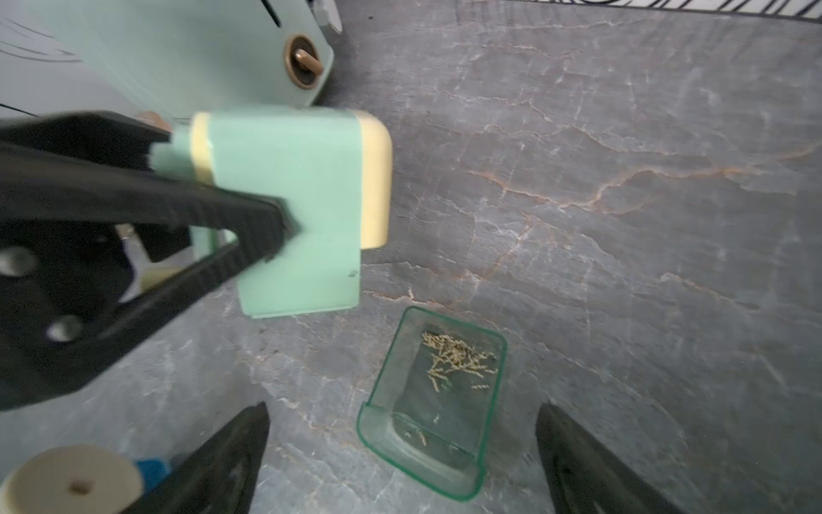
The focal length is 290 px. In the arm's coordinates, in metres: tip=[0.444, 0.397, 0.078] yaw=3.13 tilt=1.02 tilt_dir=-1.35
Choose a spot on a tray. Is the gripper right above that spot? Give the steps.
Tray: at (395, 387)
Spot straight below the gripper: (446, 424)
Gap right in the picture ≈ -0.027 m
Gap up in the picture ≈ 0.017 m
Picture right, in the arm's axes = (cos(yaw), sin(yaw)) = (cos(3.13), sin(3.13)) = (-1.000, 0.012)
Picture up, in the arm's axes = (-sin(yaw), cos(yaw)) = (-0.012, -1.000)
Move = gap right · picture right + gap up · picture up = -0.027 · (-1.000, 0.012) + 0.017 · (-0.012, -1.000) = (0.027, -0.017) m
New position = tip + move = (0.444, 0.397) + (0.027, -0.017) = (0.471, 0.380) m
Length of the move = √(0.027² + (-0.017)²) = 0.032 m
Lined up (within 0.02 m)? 0.032 ≥ 0.02, so no
